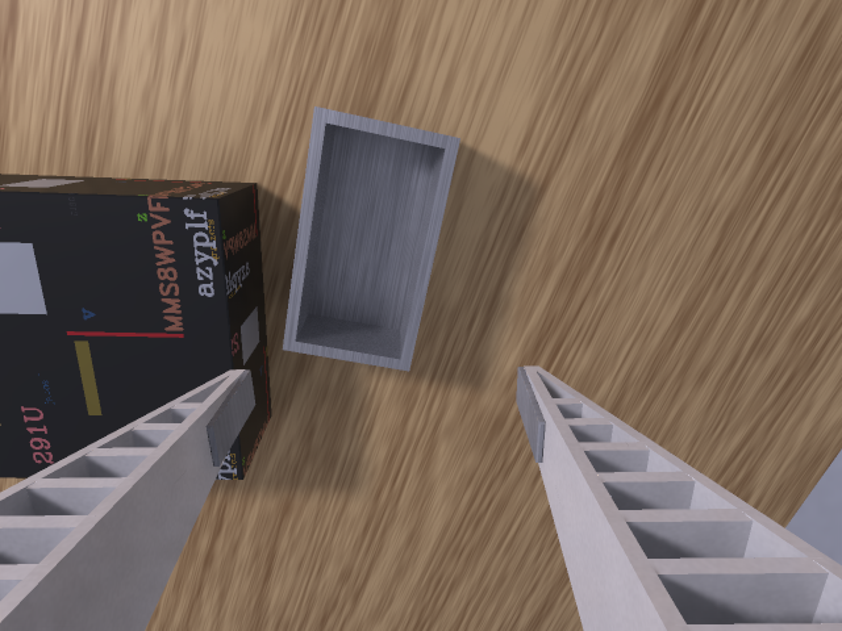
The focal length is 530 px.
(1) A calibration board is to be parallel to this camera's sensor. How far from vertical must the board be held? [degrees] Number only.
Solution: 70
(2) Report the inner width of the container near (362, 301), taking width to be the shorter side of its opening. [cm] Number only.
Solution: 6
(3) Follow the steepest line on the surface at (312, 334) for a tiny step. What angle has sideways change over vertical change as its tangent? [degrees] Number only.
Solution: 0
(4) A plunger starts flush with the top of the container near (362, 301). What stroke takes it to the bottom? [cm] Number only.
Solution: 5
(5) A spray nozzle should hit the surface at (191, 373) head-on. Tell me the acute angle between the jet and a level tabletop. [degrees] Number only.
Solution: 90
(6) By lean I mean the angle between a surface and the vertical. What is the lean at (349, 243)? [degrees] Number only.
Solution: 90
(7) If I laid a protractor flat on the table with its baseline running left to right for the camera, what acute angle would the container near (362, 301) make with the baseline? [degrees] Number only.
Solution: 78
